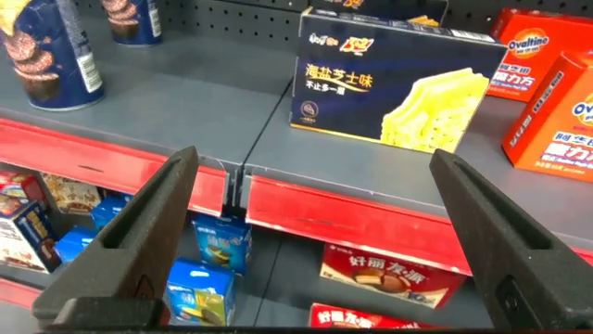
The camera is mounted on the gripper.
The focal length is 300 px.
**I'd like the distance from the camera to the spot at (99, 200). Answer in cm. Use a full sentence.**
In this image, the depth of the spot at (99, 200) is roughly 70.4 centimeters.

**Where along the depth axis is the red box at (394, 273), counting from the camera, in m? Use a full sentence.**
Looking through the camera, the red box at (394, 273) is about 0.614 meters away.

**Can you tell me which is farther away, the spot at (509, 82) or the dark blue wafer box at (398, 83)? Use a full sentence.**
In terms of distance to the camera, between the spot at (509, 82) and the dark blue wafer box at (398, 83) the larger belongs to the spot at (509, 82).

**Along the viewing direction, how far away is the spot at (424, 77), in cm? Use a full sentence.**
The camera is separated from the spot at (424, 77) by 27.6 centimeters.

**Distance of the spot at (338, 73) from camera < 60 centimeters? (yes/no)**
yes

